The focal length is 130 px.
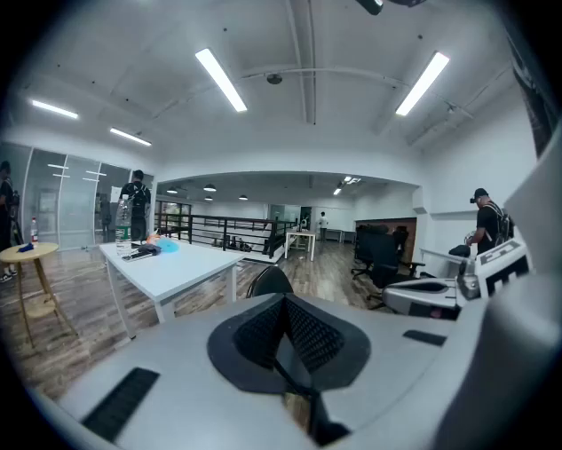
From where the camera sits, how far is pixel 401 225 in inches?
124.24

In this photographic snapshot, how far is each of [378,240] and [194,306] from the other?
2438mm

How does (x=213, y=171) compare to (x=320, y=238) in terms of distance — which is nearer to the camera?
(x=213, y=171)

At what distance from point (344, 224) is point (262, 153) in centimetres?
468.1

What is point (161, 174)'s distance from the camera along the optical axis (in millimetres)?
3956

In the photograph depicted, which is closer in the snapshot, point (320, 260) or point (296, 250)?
point (320, 260)

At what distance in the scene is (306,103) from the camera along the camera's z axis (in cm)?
214.6

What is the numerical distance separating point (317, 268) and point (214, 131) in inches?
182.65

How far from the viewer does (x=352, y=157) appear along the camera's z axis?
2.620 m

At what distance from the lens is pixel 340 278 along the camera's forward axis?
7.737 ft

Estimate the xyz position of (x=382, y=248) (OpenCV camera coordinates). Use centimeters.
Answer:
(133.7, 31.5, 151.6)

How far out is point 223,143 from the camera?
328.2 centimetres

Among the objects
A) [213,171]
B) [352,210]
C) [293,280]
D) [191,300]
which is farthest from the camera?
[352,210]

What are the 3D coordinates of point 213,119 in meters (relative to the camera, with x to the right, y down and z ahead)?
(-1.848, -2.899, 2.911)

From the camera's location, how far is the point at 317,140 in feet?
9.089

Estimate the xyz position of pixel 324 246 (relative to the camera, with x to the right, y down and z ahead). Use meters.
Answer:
(1.944, 0.954, 5.804)

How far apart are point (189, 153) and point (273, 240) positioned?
12.780 feet

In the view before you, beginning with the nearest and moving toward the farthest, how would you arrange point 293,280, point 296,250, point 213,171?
point 293,280
point 213,171
point 296,250

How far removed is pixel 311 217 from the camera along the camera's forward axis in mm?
5962

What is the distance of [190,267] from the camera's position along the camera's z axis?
0.570m

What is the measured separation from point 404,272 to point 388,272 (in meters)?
2.368

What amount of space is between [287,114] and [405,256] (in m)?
4.881

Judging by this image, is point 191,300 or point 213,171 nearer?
point 191,300
